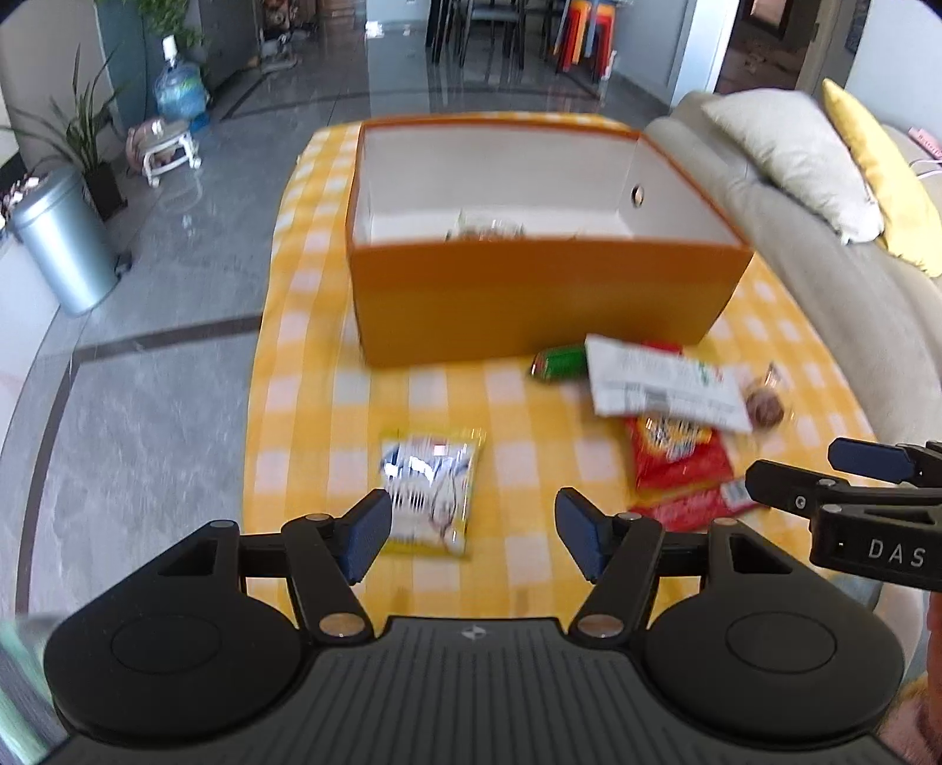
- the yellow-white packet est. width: 5.4 centimeters.
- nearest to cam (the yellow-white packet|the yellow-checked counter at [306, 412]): The yellow-white packet.
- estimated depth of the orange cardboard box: 28.4 centimeters.
